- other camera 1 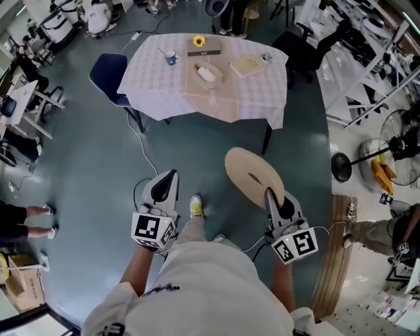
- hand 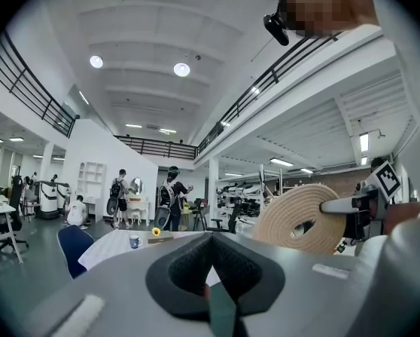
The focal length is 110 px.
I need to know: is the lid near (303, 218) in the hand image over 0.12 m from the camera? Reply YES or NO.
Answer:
YES
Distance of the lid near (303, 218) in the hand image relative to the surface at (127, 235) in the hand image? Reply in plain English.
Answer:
roughly 1.37 m
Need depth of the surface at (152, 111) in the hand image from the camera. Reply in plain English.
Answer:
The depth is 6.44 m.
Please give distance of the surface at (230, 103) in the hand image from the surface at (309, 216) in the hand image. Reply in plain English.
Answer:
Close to 5.41 m.
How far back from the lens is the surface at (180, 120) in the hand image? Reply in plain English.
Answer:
The depth is 7.54 m.
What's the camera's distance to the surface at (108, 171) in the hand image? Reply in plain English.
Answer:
Estimated at 3.16 m.
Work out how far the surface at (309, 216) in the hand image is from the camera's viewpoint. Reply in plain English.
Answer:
Roughly 0.18 m from the viewpoint.
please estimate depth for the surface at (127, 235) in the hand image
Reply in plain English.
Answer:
Somewhere near 0.89 m.
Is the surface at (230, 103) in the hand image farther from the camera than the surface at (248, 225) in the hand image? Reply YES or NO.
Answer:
YES
